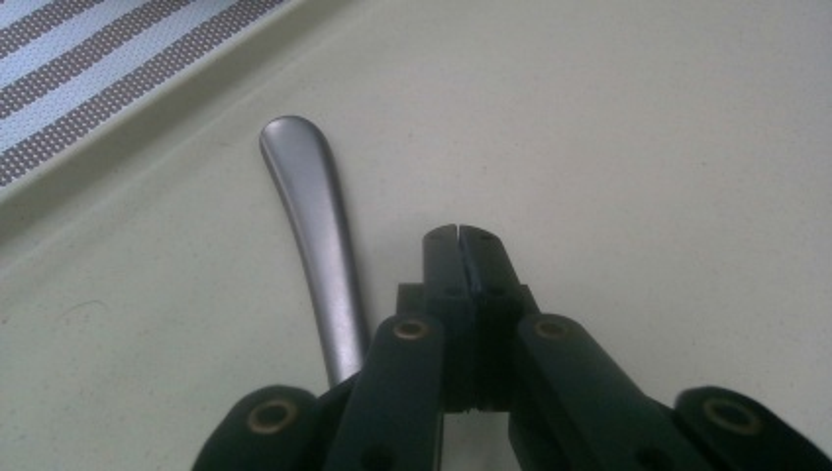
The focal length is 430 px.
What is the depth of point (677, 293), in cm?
11.9
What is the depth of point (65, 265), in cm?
10.9
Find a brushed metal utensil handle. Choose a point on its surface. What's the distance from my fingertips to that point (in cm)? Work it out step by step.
Where the fingertips would meet: pixel (452, 264), depth: about 11.4 cm
Brushed metal utensil handle: pixel (293, 142), depth: about 12.6 cm
Ahead = object depth - fingertip depth = 12.6 - 11.4 = 1.2 cm
Right of the fingertips: about -4.6 cm
Down from the fingertips: about -3.5 cm
Distance = sqrt(ahead^2 + right^2 + down^2) = sqrt(1.2^2 + (-4.6)^2 + (-3.5)^2) = 5.9 cm
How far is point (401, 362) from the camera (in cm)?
6.3
